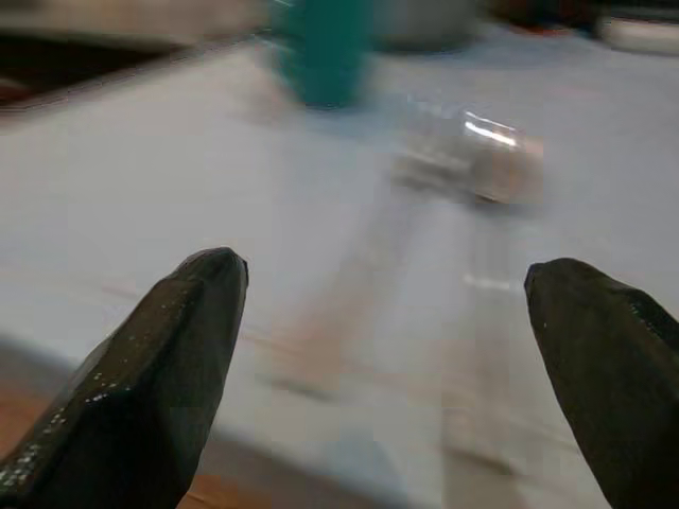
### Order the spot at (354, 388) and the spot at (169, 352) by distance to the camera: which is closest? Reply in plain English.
Closer: the spot at (169, 352)

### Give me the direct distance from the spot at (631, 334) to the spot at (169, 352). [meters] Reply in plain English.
Around 0.071 meters, point to point.

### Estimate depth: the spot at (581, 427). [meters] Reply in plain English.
About 0.079 meters.

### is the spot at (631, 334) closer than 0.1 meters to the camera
yes

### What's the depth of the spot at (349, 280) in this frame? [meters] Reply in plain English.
Estimated at 0.178 meters.

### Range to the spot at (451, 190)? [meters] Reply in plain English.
Somewhere near 0.241 meters.

